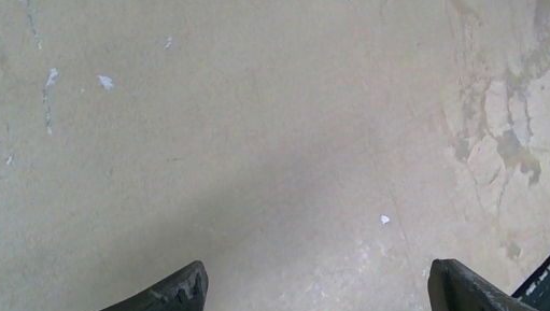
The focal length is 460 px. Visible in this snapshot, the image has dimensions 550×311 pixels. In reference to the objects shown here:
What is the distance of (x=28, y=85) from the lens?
8.91 inches

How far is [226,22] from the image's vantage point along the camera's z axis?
10.39 inches

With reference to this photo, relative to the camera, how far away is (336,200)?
26.3 cm

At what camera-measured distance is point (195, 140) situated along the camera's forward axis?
9.63 inches

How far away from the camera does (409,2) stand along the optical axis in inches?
12.25

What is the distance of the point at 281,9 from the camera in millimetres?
277

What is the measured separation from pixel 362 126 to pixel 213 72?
91 millimetres

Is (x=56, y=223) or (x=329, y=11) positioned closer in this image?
(x=56, y=223)

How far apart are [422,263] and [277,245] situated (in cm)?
9.5

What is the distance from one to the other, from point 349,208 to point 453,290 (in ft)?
0.443

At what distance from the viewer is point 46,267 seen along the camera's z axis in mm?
212

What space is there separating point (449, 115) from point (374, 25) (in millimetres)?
78

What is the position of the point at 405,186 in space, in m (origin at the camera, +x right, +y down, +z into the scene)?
(0.081, 0.019, 0.280)

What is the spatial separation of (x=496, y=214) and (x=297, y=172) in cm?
15.0

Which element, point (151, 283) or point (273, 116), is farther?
point (273, 116)

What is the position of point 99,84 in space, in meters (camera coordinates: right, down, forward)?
(-0.081, -0.033, 0.236)

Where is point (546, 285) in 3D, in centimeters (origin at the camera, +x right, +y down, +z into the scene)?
(19.3, 9.3, 29.9)

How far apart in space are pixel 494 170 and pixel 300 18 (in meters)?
0.167

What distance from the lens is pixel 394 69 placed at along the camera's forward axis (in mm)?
295

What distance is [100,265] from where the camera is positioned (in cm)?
21.8

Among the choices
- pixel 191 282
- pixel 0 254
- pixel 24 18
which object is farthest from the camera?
pixel 24 18

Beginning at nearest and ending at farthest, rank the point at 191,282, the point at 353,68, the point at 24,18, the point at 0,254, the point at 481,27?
the point at 191,282
the point at 0,254
the point at 24,18
the point at 353,68
the point at 481,27

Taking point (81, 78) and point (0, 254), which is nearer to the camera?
point (0, 254)
